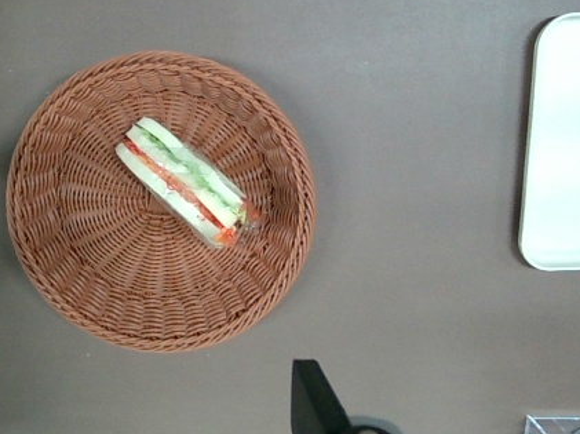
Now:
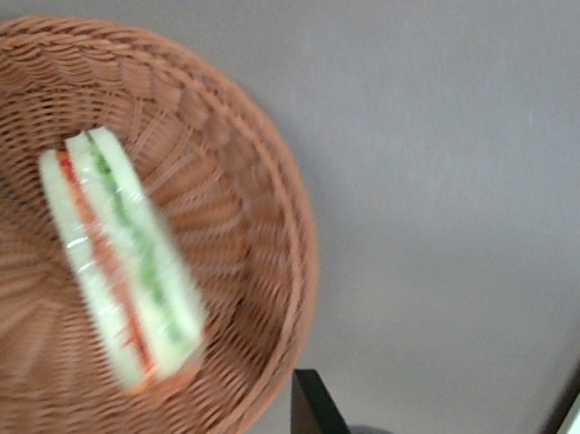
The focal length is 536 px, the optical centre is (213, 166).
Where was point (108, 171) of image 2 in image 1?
[157, 139]
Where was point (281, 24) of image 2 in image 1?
[222, 9]
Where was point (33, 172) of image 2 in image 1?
[115, 162]
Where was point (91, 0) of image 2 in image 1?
[105, 47]
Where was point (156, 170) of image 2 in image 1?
[185, 129]
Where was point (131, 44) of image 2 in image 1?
[139, 62]
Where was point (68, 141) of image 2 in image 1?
[127, 133]
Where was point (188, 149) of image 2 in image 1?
[199, 109]
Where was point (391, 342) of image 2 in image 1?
[383, 177]
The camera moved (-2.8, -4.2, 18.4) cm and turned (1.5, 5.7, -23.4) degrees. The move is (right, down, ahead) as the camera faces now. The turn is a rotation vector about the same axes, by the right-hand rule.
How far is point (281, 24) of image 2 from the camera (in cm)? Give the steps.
Same point in image 1: (222, 9)
Lens distortion: small
Without the rotation = (222, 9) rotated by (-1.5, -5.7, 23.4) degrees = (229, 30)
Parallax in x = 229 − 281 = -52 px
Pixels from centre = 229 − 213 = 16 px
Depth = (focal length × move right − pixels from centre × move ahead) / parallax = (536 × (-2.8) − 16 × 18.4) / (-52) = (-1500.8 − 294.4) / (-52) = -1795.2 / (-52) = 34.5 cm
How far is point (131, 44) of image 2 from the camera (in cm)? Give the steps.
Same point in image 1: (139, 62)
Lens distortion: small
Without the rotation = (139, 62) rotated by (-1.5, -5.7, 23.4) degrees = (131, 43)
Parallax in y = 43 − 44 = -1 px, too small to triangulate
Estimated depth ≈ 29.2 cm
